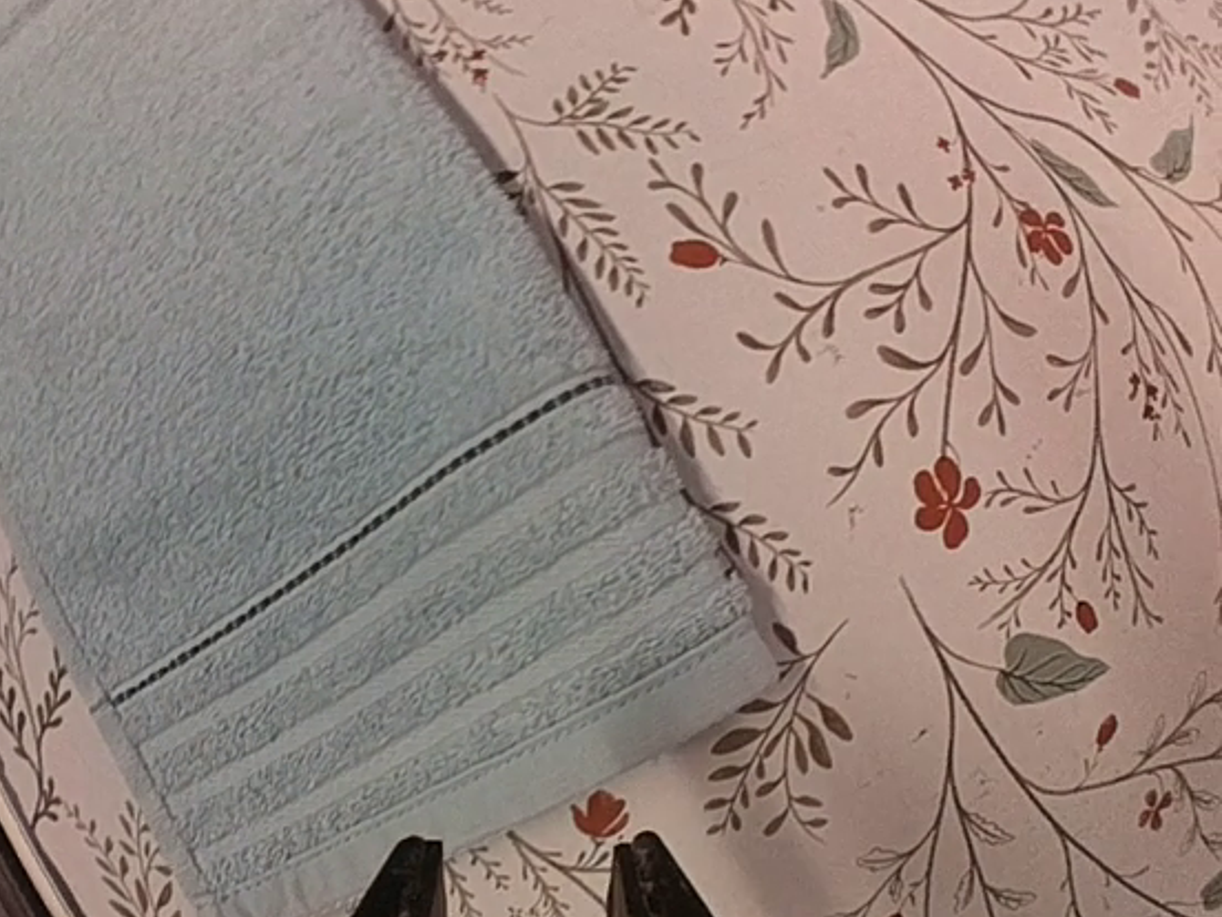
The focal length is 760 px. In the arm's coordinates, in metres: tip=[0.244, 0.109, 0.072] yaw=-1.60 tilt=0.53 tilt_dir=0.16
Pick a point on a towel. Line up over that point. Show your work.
Towel: pixel (373, 572)
Spot straight below the gripper: (558, 743)
Offset right in the image: about -0.041 m
Offset up in the image: about 0.038 m
Image right, in the arm's axes = (cos(yaw), sin(yaw)) = (cos(-1.60), sin(-1.60)) = (-0.029, -1.000)
Image up, in the arm's axes = (-sin(yaw), cos(yaw)) = (1.000, -0.029)
Move = offset right * image right + offset up * image up = -0.041 * (-0.029, -1.000) + 0.038 * (1.000, -0.029) = (0.039, 0.040) m
New position = tip + move = (0.244, 0.109) + (0.039, 0.040) = (0.283, 0.149) m
Distance to move = sqrt(0.039^2 + 0.040^2) = 0.056 m
Already lined up (within 0.02 m)? 0.056 >= 0.02, so no
